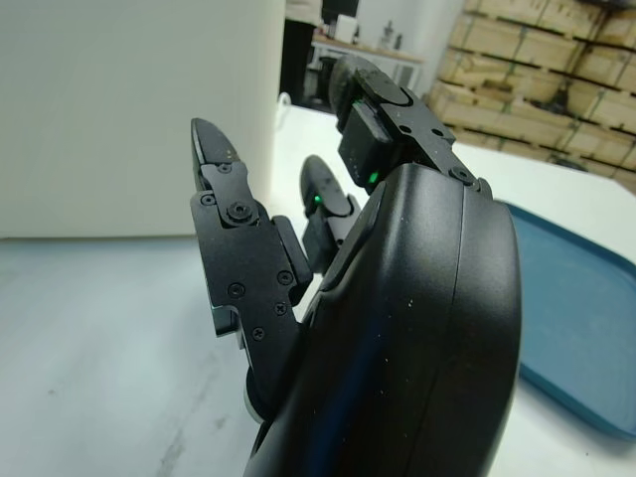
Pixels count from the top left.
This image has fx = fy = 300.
Give the depth of point (x=17, y=163) relative to the camera. In m, please. Answer: 0.159
Is the camera closer to point (x=420, y=64) than to point (x=222, y=123)? Answer yes or no. Answer: no
Please tell me the depth of point (x=564, y=406) as seen from the camera. In m, please. Answer: 0.142
Estimate the true distance between point (x=17, y=163) and point (x=564, y=406). In m, please. Answer: 0.310
Tell me which of point (x=484, y=210) and point (x=507, y=83) is more distant from the lens. Answer: point (x=507, y=83)
the depth at point (x=85, y=273)? In m, please. Answer: 0.174
